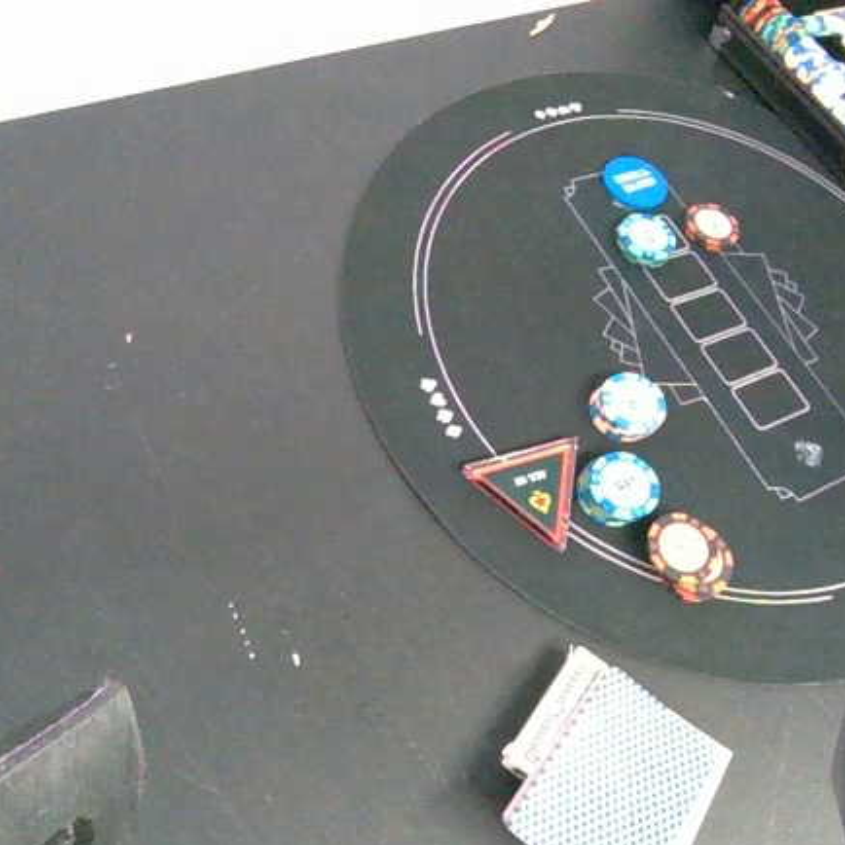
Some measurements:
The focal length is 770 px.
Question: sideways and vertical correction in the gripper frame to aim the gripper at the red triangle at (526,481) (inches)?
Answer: right by 0.8 inches and down by 4.5 inches

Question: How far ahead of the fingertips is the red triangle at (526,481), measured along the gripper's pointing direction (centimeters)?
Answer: ~30.7 centimeters

